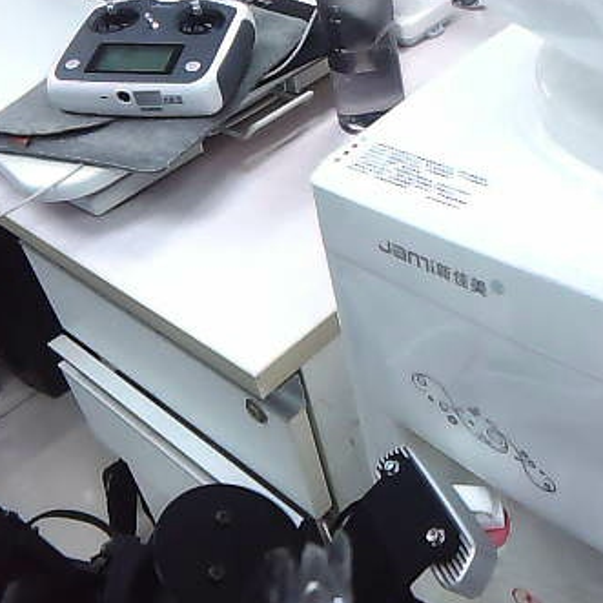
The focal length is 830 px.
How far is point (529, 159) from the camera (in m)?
0.367
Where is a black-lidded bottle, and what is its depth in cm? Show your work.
Pixel: (357, 20)
Opposite edges: (324, 24), (394, 11)
Size in pixels = √((394 - 324)² + (24 - 11)²) = 71 px
True size ≈ 6.6 cm
Depth = focal length × true size / size in pixels = 830 × 6.6 / 71 = 77.2 cm
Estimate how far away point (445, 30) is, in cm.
99.4
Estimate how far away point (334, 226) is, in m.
0.391
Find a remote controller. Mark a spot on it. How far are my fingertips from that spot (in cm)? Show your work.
Where the fingertips would meet: pixel (289, 558), depth ≈ 9.6 cm
Remote controller: pixel (148, 53), depth ≈ 76.4 cm
Forward = object depth - fingertip depth = 76.4 - 9.6 = 66.8 cm
Right of the fingertips ≈ -19.3 cm
Down from the fingertips ≈ -20.5 cm
Distance = √(forward² + right² + down²) = √(66.8² + (-19.3)² + (-20.5)²) = 72.5 cm
